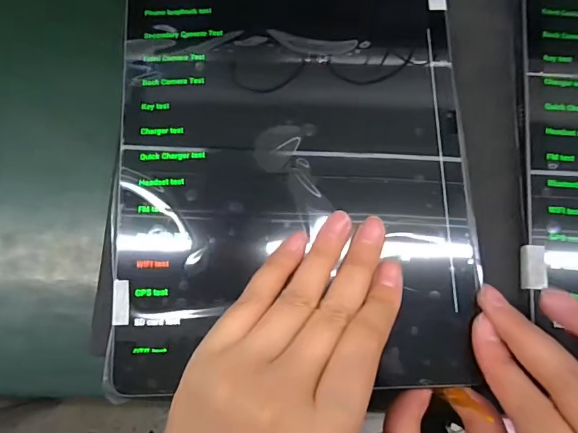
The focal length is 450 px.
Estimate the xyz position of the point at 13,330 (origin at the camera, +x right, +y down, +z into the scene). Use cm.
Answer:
(-14.8, 6.1, 23.7)

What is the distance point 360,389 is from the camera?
0.162m

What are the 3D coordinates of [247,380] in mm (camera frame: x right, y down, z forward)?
(-15, 60, 162)

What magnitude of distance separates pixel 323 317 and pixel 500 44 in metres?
0.169

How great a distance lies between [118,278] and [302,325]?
0.296 feet

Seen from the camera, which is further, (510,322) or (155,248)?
(155,248)

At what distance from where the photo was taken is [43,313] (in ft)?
0.785

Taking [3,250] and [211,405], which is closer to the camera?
[211,405]

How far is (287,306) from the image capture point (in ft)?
0.599

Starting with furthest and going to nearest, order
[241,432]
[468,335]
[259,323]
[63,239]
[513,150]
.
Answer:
[63,239], [513,150], [468,335], [259,323], [241,432]

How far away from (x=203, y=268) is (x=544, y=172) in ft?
0.553

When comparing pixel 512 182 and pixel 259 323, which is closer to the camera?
pixel 259 323

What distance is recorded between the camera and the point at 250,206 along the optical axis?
8.46 inches

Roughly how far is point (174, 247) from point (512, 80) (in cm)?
18.7

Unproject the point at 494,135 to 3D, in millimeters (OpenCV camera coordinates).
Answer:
(102, -40, 223)

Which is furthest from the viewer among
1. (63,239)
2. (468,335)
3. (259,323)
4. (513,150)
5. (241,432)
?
(63,239)

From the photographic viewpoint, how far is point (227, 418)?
15.7 cm

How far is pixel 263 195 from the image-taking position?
21.6 centimetres

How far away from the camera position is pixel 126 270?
207 mm

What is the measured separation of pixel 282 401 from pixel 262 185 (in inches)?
3.97

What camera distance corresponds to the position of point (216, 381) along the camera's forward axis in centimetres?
16.3

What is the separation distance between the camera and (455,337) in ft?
0.652

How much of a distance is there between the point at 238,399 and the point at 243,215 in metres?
0.087
